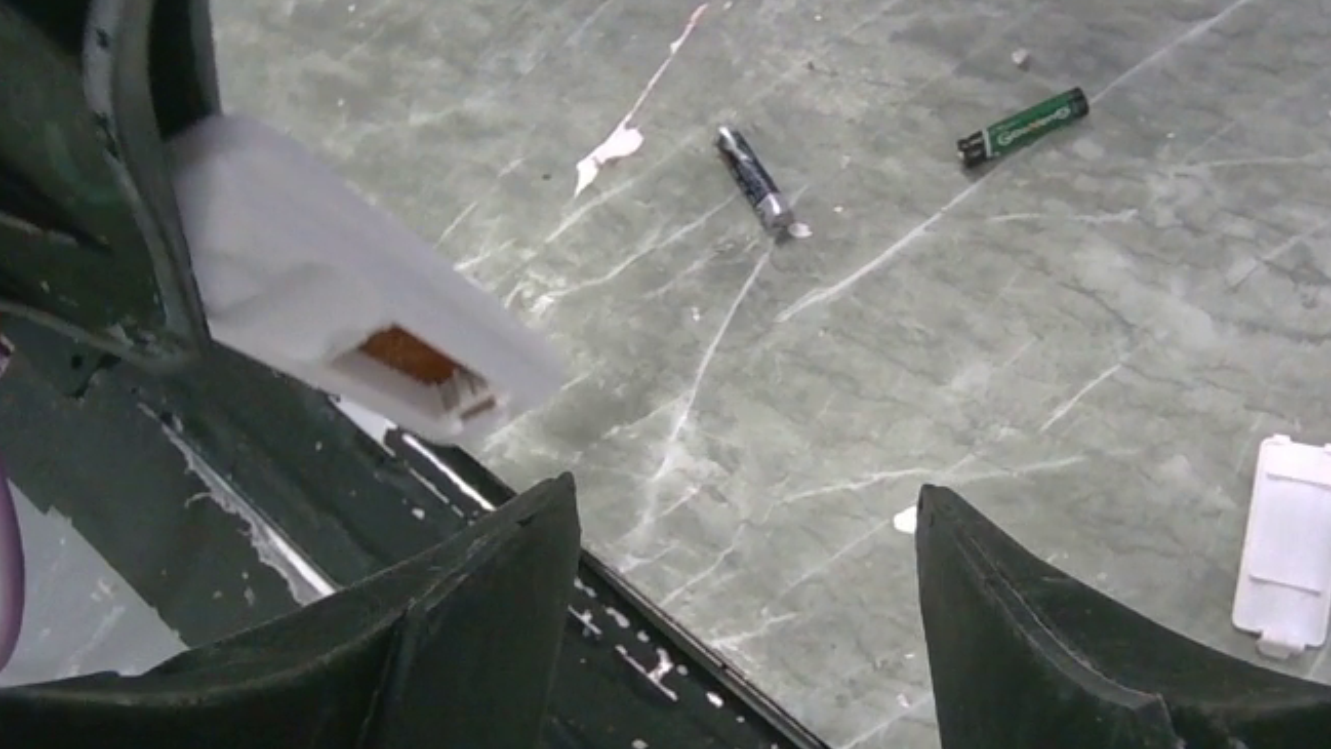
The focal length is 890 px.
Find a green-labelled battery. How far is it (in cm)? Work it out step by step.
Location: (1059, 111)
Edges: (962, 156), (1085, 99)
Apparent size = √((1085 - 962)² + (156 - 99)²) = 136 px
Actual size ≈ 4.2 cm
Depth = focal length × actual size / apparent size = 890 × 4.2 / 136 = 27.5 cm
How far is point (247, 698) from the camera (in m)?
0.06
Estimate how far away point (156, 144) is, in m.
0.15
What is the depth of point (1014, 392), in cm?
28.2
